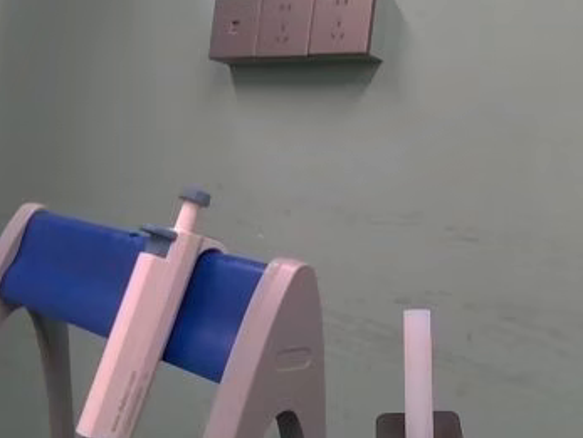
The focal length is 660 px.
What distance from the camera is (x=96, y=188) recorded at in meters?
1.115

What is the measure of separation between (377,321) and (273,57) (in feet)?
1.179

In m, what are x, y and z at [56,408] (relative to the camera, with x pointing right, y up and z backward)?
(-0.195, -0.159, -0.591)

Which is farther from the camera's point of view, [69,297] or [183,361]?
[69,297]

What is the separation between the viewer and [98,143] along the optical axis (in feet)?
3.675

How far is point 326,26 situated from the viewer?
797mm

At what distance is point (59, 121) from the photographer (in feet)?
3.913

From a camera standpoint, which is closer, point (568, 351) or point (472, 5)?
point (568, 351)

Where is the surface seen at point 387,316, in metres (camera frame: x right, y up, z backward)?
(0.111, -0.112, -0.760)

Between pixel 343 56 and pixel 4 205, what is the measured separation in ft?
2.572

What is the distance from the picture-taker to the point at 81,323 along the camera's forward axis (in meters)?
0.459

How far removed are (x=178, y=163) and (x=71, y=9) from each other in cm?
41.4

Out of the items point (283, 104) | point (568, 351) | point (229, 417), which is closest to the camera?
point (229, 417)

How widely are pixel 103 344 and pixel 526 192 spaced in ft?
2.260

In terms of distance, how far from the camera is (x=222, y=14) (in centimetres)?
91.4

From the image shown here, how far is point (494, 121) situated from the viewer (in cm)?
69.1

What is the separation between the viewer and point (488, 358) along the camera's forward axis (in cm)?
67.9

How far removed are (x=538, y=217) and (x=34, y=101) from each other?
3.111 feet

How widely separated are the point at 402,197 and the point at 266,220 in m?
0.205

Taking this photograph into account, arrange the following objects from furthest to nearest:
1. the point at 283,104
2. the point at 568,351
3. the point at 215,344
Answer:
the point at 283,104
the point at 568,351
the point at 215,344

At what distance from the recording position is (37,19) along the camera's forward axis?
1.260m

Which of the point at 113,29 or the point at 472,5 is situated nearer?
the point at 472,5

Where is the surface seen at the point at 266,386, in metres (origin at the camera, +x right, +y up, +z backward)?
(-0.012, -0.086, -0.349)
